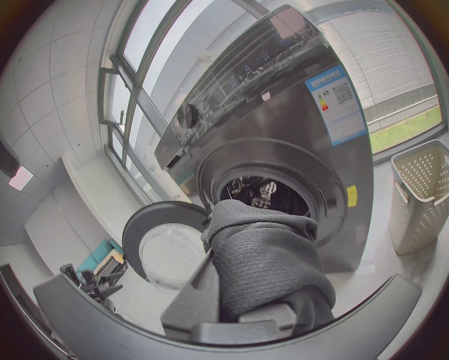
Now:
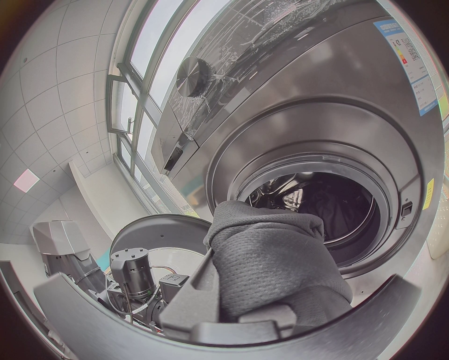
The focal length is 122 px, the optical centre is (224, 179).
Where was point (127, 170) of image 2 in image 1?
[118, 160]
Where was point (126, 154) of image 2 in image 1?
[118, 145]
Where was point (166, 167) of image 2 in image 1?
[168, 166]
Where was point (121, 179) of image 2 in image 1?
[113, 169]
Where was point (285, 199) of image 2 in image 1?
[262, 189]
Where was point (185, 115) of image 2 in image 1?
[182, 137]
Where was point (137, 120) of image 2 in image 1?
[130, 112]
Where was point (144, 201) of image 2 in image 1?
[135, 191]
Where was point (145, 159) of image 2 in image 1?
[135, 148]
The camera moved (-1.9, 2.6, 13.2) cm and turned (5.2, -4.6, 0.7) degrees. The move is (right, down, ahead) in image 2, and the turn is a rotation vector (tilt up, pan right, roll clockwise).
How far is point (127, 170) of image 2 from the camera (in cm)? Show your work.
In image 1: (118, 160)
Lens distortion: too large to triangulate
Estimated depth ≈ 312.9 cm
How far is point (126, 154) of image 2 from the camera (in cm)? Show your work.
In image 1: (118, 145)
Lens distortion: too large to triangulate
Estimated depth ≈ 274.1 cm
